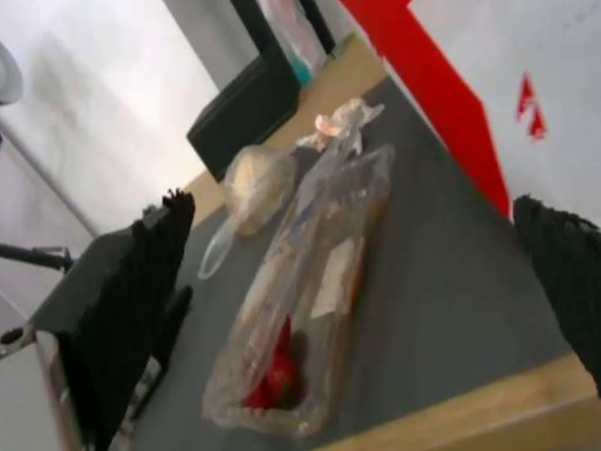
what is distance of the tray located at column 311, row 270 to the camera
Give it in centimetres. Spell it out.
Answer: thirty-four centimetres
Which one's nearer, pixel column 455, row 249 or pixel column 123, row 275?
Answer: pixel column 123, row 275
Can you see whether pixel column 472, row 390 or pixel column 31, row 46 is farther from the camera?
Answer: pixel column 31, row 46
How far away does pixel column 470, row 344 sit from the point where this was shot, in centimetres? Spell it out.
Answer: twenty-one centimetres
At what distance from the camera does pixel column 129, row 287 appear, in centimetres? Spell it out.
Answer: nine centimetres
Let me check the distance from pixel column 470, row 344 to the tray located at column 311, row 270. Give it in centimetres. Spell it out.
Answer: sixteen centimetres
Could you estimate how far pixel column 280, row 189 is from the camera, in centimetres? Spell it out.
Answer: forty-eight centimetres
